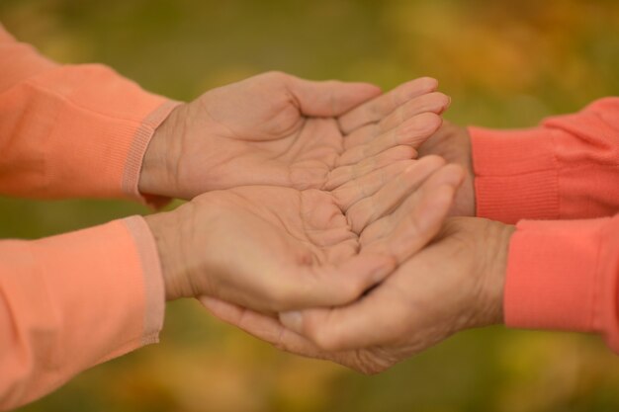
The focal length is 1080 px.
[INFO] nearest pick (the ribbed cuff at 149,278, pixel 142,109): ribbed cuff at 149,278
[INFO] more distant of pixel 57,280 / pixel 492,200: pixel 492,200
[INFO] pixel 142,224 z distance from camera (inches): 25.9
